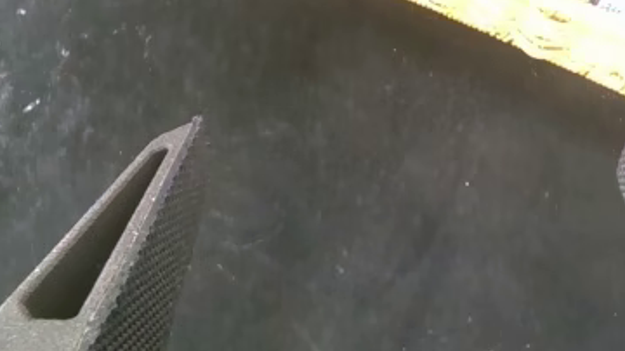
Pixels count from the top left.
i need the depth for the surface at (460, 61)
I need it in centimeters.

28.6 centimetres

Estimate the distance that separates the surface at (554, 277) and the surface at (367, 117). I need it in centimeters.

12.4 centimetres

Give me the range from the camera to the surface at (554, 277). I need it in centimeters.

26.5 centimetres

What distance separates the surface at (150, 51) from the camera? I need it in centimeters.

32.9 centimetres

